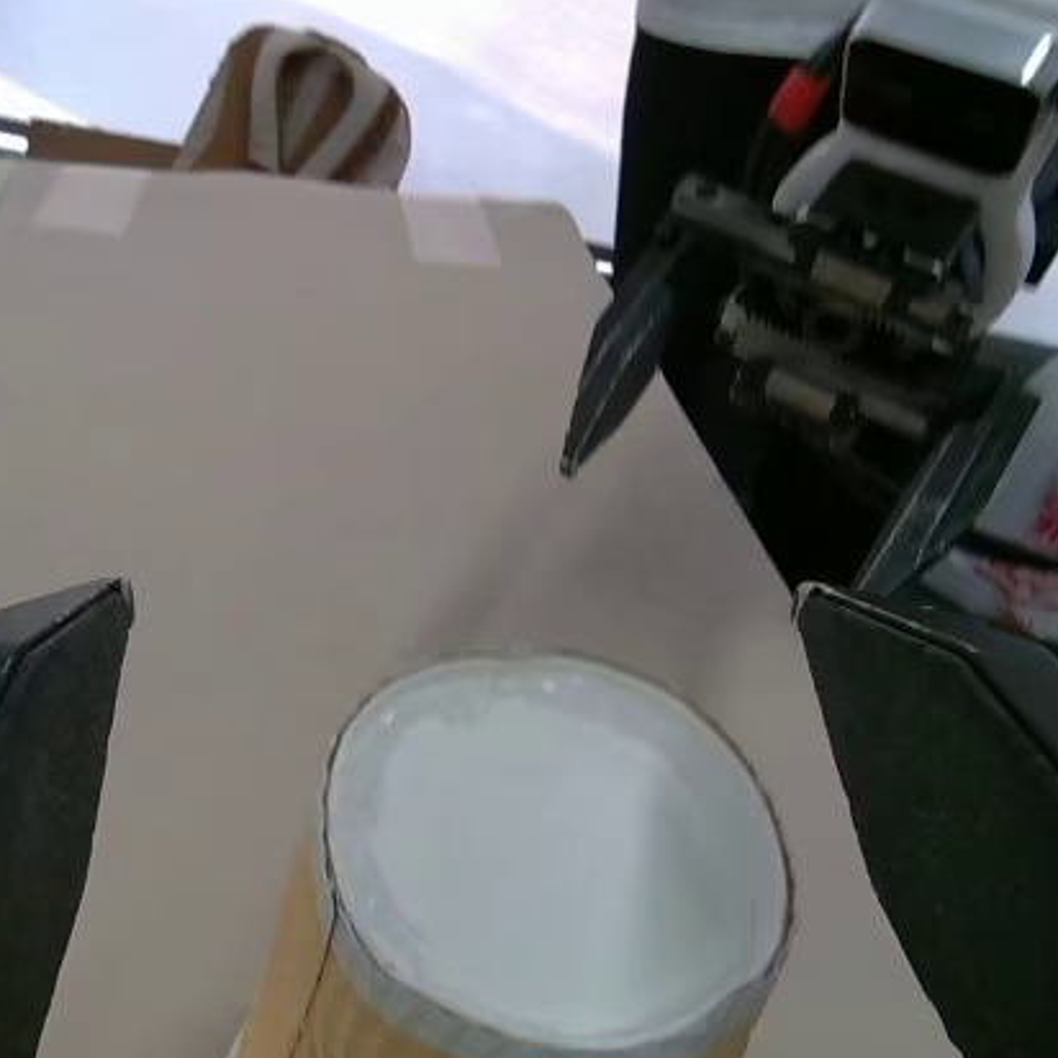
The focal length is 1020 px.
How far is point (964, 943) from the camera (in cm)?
7.6
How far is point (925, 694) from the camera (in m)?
0.081
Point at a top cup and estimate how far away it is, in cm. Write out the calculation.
Location: (545, 920)
Edges: (313, 871), (756, 1019)
Apparent size = √((756 - 313)² + (1019 - 871)²) = 467 px
Actual size ≈ 5.0 cm
Distance = focal length × actual size / apparent size = 1020 × 5.0 / 467 = 10.9 cm
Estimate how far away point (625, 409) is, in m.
0.233
